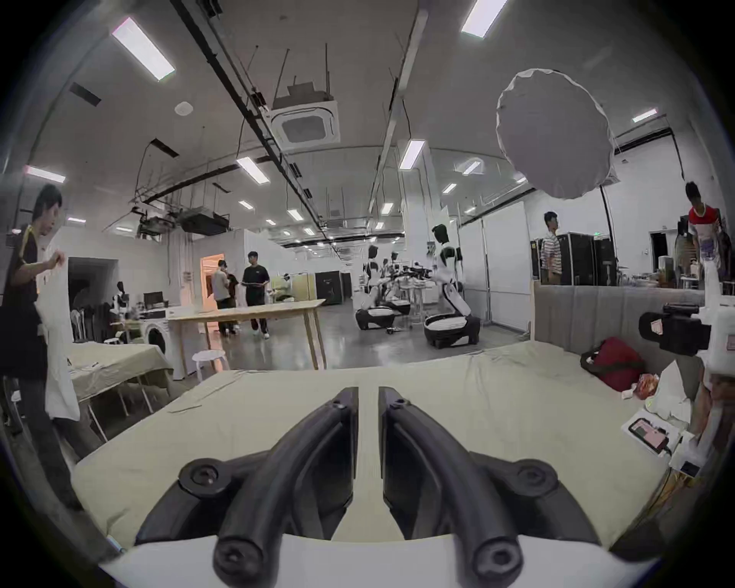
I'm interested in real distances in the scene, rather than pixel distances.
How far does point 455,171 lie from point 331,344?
7.762 meters

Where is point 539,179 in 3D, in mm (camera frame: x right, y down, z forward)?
(1160, -779, 1024)

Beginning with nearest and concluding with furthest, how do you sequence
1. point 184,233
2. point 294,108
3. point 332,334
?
point 294,108 → point 332,334 → point 184,233

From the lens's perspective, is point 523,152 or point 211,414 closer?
point 211,414

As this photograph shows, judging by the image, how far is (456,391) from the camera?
76.2cm

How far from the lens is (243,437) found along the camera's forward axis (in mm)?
531

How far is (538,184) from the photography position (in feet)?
3.480

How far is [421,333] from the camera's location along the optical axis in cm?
341.4

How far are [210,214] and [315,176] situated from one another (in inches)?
157.02

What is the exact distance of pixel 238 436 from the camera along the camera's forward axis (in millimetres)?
528

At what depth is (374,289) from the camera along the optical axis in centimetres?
405.6

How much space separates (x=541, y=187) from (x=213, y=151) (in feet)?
23.106

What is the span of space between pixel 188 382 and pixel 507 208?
4.632 metres

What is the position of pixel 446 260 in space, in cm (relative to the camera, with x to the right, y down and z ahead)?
(95.2, -41.3, 251.5)

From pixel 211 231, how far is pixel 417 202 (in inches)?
264.84

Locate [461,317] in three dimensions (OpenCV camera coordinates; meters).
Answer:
(1.203, 0.286, 2.622)

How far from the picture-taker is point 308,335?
1961 millimetres

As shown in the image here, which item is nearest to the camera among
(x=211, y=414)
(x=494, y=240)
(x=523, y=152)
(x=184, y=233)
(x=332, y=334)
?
(x=211, y=414)

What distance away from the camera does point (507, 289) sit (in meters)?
2.818

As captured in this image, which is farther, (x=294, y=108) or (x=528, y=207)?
(x=528, y=207)

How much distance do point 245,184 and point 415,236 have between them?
6271 mm

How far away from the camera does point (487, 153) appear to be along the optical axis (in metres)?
5.945

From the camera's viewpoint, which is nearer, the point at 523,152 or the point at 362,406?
the point at 362,406
